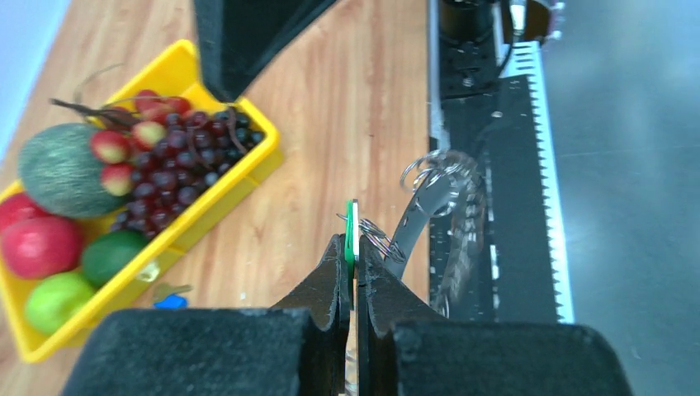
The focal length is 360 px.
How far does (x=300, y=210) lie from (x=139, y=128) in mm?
209

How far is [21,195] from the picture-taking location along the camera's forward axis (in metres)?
0.462

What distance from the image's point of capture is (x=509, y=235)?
363 mm

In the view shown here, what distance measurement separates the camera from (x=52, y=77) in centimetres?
64.0

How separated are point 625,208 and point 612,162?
0.164ft

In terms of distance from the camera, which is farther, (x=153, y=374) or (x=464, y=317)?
(x=464, y=317)

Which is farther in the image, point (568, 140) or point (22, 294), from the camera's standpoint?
point (22, 294)

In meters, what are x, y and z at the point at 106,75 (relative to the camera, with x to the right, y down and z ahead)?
(-0.428, -0.216, 0.605)

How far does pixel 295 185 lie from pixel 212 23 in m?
0.325

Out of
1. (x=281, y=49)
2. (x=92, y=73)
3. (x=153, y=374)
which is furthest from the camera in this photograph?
(x=92, y=73)

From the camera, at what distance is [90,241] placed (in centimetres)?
45.4

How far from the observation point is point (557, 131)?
1.268 ft

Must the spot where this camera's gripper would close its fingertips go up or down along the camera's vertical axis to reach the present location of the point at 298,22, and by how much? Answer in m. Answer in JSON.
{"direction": "up", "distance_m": 0.092}

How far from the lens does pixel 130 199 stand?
0.447 m

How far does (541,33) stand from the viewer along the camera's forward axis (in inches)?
16.92

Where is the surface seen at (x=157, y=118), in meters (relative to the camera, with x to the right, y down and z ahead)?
(-0.243, -0.101, 0.432)

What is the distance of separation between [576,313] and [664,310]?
70 mm

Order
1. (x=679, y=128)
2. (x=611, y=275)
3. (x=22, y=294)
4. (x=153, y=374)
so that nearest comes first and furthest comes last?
1. (x=153, y=374)
2. (x=611, y=275)
3. (x=679, y=128)
4. (x=22, y=294)

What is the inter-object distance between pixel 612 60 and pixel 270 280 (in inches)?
18.23

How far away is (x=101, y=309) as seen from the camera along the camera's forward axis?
0.404 meters

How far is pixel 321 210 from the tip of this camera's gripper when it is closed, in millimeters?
279

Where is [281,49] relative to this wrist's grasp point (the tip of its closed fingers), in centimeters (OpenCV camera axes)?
(-2.9, -8.0, -0.5)

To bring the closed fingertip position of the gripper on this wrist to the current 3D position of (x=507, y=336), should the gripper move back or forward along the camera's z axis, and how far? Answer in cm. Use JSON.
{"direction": "back", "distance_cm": 11.6}

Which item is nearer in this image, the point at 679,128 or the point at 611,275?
the point at 611,275

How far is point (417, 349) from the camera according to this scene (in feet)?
0.109

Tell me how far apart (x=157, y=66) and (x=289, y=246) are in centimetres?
32.0

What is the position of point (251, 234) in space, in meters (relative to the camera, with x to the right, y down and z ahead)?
(-0.129, 0.041, 0.437)
